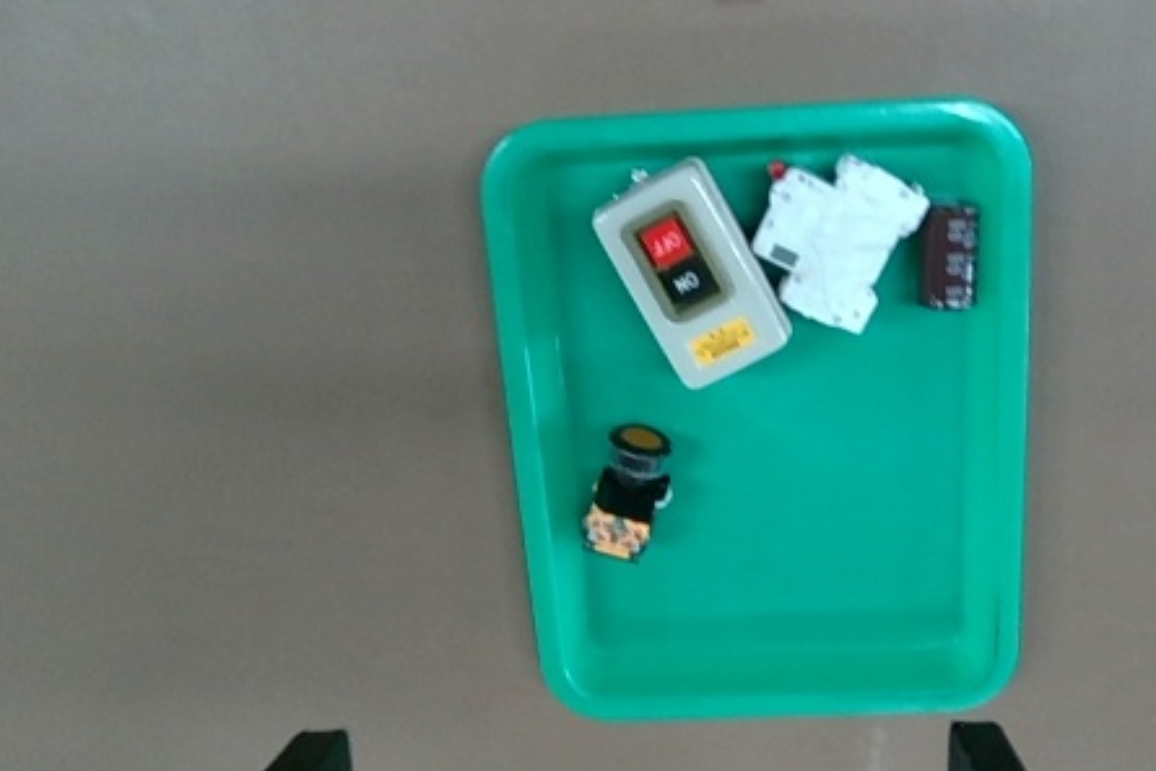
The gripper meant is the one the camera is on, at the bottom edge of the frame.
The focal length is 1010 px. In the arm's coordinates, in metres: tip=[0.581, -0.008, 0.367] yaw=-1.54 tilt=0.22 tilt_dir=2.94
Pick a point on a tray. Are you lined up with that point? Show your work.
Tray: at (829, 567)
Where the gripper would land: (733, 289)
Gap right in the image: about 0.051 m
Gap up in the image: about -0.173 m
Image right, in the arm's axes = (cos(yaw), sin(yaw)) = (cos(-1.54), sin(-1.54)) = (0.031, -1.000)
Image up, in the arm's axes = (-sin(yaw), cos(yaw)) = (1.000, 0.031)
Move = gap right * image right + gap up * image up = 0.051 * (0.031, -1.000) + (-0.173) * (1.000, 0.031) = (-0.171, -0.056) m
Target = tip + move = (0.581, -0.008) + (-0.171, -0.056) = (0.410, -0.064) m
Length of the move = sqrt((-0.171)^2 + (-0.056)^2) = 0.180 m
Lined up (within 0.02 m)? 0.180 >= 0.02, so no
